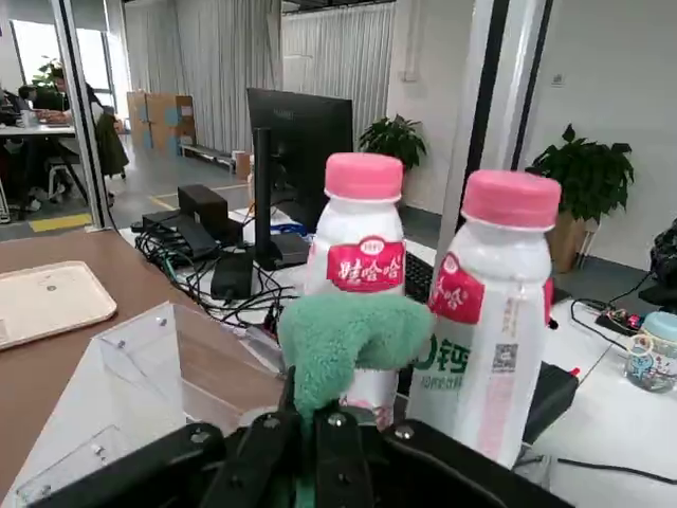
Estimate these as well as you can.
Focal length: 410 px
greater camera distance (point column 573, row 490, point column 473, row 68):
point column 573, row 490
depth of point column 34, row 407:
21.5 in
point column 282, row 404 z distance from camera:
5.2 in
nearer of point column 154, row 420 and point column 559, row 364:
point column 154, row 420
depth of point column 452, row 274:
7.5 in
